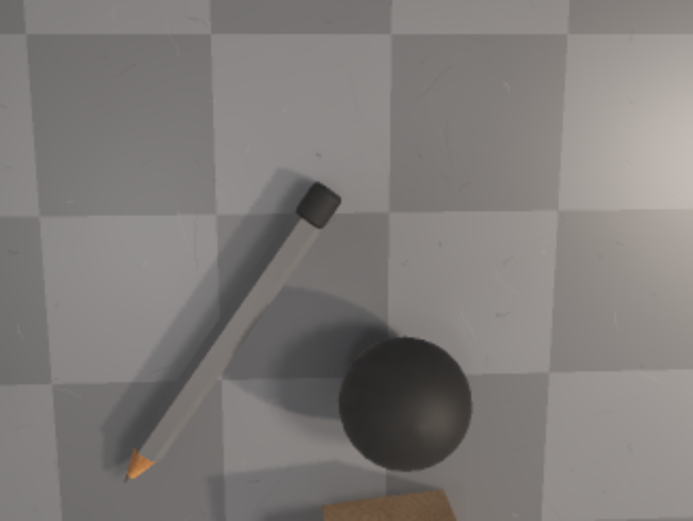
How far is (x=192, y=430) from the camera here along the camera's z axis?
26.5 cm

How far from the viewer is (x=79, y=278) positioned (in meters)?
0.25

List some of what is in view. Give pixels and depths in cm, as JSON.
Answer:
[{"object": "ball", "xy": [406, 404], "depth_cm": 22.8}]

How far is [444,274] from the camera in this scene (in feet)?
0.86

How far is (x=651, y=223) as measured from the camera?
0.867 feet

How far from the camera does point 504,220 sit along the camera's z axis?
26.0 centimetres

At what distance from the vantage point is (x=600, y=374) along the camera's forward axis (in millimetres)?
273

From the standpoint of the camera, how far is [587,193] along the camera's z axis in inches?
10.25
